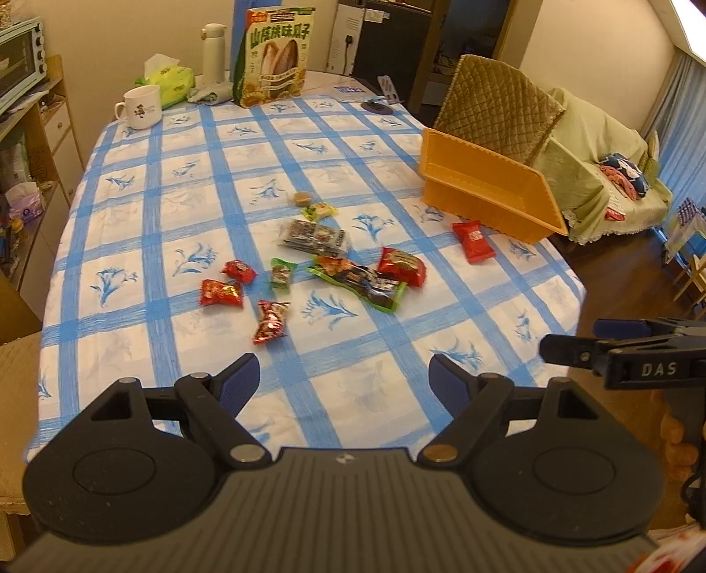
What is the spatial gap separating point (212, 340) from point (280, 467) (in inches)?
10.93

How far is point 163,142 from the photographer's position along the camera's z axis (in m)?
0.531

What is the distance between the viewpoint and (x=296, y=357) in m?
0.311

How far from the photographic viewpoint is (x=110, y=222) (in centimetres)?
38.0

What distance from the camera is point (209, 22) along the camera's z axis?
0.935m

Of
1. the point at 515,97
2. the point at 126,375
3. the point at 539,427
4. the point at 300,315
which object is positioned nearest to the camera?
the point at 539,427

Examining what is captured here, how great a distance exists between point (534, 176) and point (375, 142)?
0.340 metres

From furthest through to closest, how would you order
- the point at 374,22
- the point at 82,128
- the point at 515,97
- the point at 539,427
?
the point at 82,128, the point at 374,22, the point at 515,97, the point at 539,427

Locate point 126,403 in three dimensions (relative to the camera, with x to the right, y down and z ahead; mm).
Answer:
(-64, 37, 77)

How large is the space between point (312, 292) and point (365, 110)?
1.948 ft

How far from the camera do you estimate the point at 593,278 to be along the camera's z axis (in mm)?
1761

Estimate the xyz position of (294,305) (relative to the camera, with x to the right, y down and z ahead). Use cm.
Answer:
(-5.3, 2.9, 35.0)

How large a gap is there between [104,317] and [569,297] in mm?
647

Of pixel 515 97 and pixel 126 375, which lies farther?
pixel 515 97

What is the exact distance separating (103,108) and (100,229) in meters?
1.165

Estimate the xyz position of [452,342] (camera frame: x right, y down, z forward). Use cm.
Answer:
(12.2, 7.2, 35.4)

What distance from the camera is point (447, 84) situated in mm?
2985

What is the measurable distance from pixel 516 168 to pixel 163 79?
82.0 cm

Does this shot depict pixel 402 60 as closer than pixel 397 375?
No

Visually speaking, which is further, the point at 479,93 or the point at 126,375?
the point at 479,93

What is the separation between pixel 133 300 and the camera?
0.314 m

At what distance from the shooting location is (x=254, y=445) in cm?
6.2

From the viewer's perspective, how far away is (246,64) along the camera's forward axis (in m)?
0.575
